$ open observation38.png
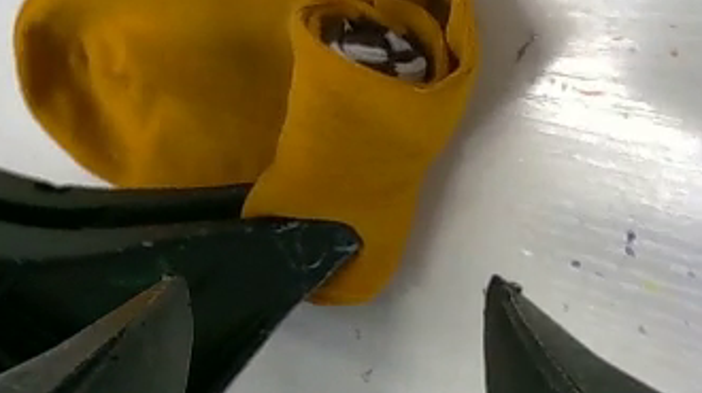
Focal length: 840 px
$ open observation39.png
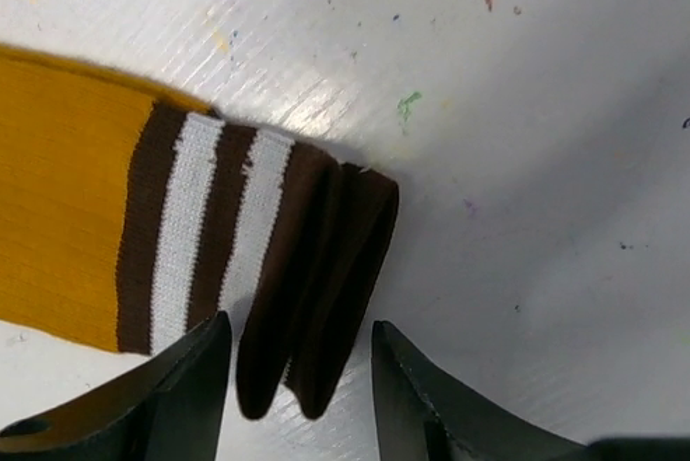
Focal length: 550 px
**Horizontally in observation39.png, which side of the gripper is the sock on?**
Left.

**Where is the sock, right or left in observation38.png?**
Left.

